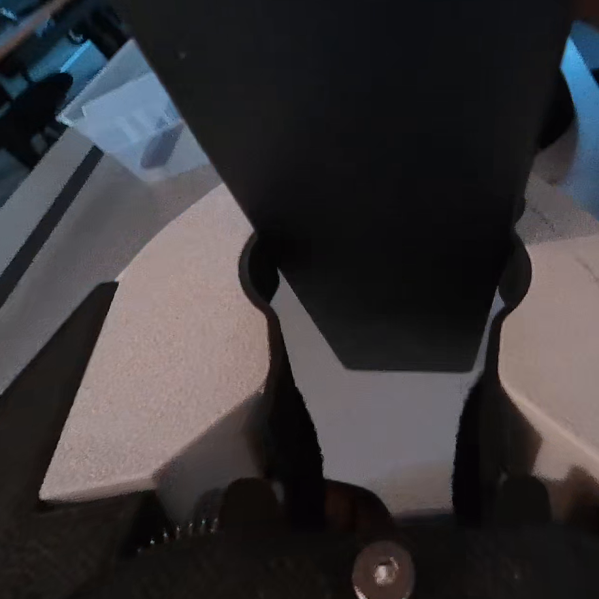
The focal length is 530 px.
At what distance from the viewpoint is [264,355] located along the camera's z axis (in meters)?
0.081

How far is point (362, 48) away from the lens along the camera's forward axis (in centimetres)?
5.5

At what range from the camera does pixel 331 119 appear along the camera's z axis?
68 millimetres

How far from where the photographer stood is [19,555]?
6.6 cm

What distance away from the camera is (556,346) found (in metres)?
0.074

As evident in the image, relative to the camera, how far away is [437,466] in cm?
21.5

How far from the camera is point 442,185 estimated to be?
0.256 feet

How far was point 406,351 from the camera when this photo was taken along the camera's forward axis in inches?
5.49

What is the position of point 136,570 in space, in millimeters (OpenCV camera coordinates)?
(-14, 25, 58)

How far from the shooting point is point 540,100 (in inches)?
2.29
